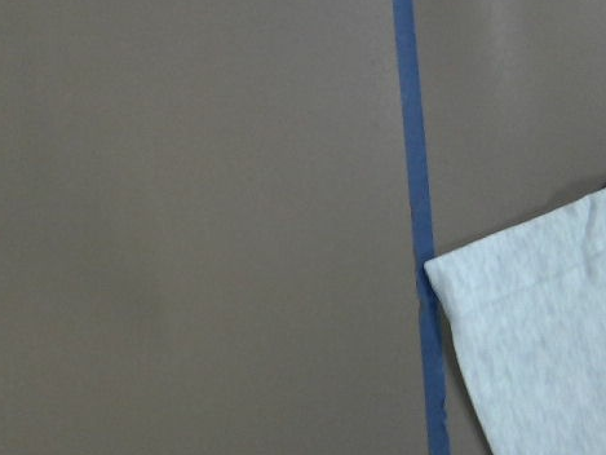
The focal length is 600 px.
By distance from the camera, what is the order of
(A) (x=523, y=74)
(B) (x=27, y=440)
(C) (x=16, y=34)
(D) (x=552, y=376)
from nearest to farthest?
(B) (x=27, y=440)
(C) (x=16, y=34)
(D) (x=552, y=376)
(A) (x=523, y=74)

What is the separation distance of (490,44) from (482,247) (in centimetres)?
10.2

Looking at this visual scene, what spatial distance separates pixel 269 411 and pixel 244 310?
0.141ft

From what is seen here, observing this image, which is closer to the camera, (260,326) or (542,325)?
(260,326)

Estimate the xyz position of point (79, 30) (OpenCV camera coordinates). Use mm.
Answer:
(-97, -85, 257)

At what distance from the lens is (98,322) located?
9.46 inches

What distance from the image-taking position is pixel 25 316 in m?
0.23

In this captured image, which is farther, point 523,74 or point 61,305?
point 523,74

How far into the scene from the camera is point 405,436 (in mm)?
262

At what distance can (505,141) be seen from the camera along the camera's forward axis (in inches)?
11.60

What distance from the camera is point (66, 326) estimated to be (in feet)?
0.78

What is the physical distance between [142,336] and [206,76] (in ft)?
0.38

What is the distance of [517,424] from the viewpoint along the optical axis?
27.3 cm

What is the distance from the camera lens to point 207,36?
0.27 meters

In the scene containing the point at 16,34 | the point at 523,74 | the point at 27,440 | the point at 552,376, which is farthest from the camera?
the point at 523,74

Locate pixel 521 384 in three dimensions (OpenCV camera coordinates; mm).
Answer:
(99, 71, 276)

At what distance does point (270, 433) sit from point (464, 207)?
0.14 meters

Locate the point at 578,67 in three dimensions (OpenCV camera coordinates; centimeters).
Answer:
(13.9, -8.1, 31.1)

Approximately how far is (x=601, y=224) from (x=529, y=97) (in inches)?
2.79

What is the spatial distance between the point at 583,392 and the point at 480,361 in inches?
2.09

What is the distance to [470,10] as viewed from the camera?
30.1 centimetres

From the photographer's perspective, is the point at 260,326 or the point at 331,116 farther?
the point at 331,116

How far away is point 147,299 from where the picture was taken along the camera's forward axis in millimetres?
246
